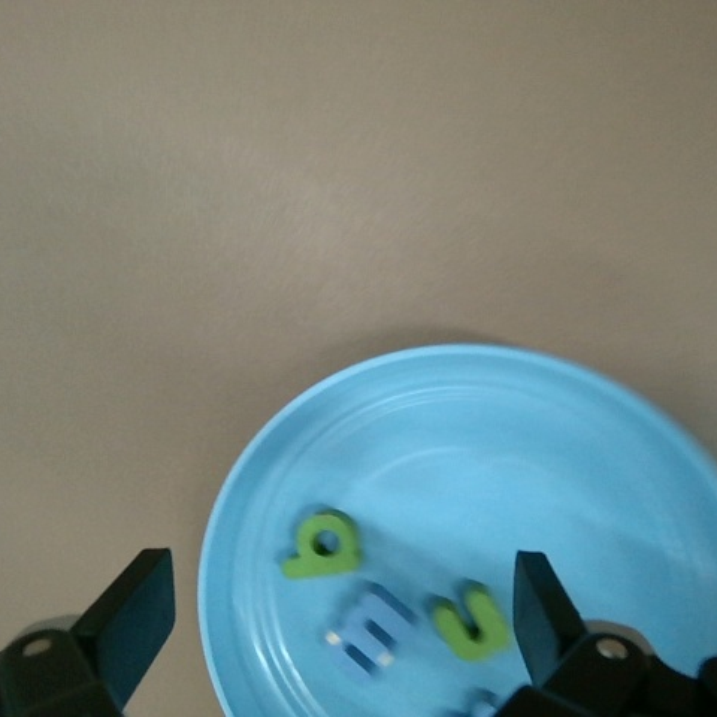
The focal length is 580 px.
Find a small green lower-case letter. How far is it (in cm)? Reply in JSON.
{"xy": [326, 538], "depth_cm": 23.2}
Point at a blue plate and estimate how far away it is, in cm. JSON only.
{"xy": [466, 456], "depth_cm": 21.9}
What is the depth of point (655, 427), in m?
0.191
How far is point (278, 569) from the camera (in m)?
0.233
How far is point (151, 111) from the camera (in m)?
0.240
